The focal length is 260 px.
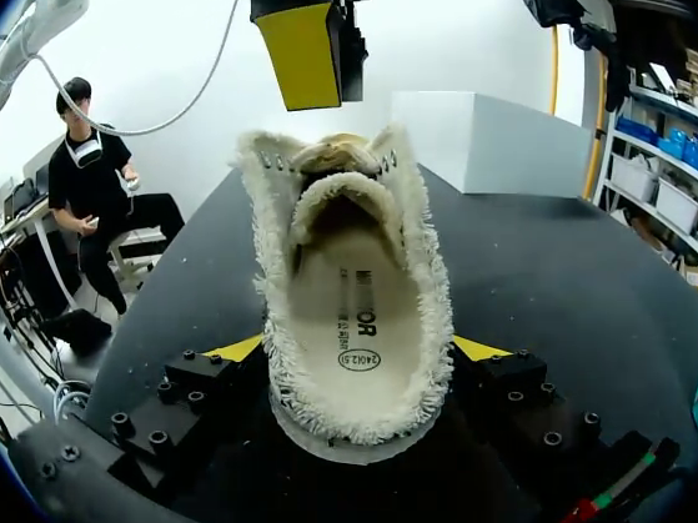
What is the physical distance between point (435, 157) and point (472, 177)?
0.10 m

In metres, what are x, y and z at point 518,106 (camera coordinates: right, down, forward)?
(0.230, -0.208, 0.258)

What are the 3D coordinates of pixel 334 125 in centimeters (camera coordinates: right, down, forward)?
(-9.1, -77.5, 136.6)

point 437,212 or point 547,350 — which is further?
point 437,212

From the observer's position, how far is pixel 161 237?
1.59 m

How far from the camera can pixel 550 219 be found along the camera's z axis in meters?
0.27

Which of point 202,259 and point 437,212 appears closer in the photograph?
point 202,259

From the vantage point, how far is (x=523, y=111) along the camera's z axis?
10.30 inches

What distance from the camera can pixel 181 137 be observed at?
1.24m

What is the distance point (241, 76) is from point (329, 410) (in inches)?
62.95

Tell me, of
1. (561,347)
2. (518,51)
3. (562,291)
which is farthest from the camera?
(518,51)

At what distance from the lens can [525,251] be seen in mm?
211

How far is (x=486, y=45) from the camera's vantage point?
106.8 cm

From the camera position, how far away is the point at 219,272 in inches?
7.48

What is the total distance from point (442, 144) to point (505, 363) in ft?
1.23

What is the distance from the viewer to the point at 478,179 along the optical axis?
1.055 feet

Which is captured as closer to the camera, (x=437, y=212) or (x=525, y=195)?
(x=437, y=212)

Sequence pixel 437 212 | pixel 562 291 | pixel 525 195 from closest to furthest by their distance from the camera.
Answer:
pixel 562 291 → pixel 437 212 → pixel 525 195

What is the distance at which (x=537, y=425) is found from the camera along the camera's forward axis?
47mm

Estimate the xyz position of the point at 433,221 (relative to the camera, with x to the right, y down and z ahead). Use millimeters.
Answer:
(88, -41, 261)

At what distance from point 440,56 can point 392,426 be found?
5.669ft

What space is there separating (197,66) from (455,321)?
5.541ft

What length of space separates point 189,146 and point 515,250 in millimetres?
1697
